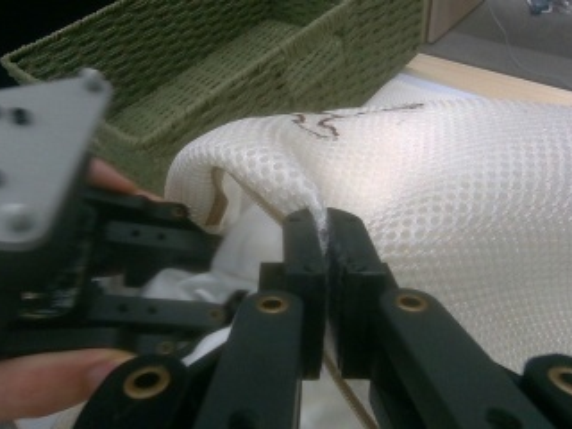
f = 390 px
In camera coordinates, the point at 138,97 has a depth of 499 millimeters.
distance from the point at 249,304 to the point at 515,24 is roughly 2107 millimeters
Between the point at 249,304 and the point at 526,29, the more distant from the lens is the point at 526,29.
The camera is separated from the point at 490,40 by 1650 millimeters.
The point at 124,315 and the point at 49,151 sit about 68 millimeters from each other.
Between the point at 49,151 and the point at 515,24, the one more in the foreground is the point at 49,151.
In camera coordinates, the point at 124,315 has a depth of 145 millimeters.
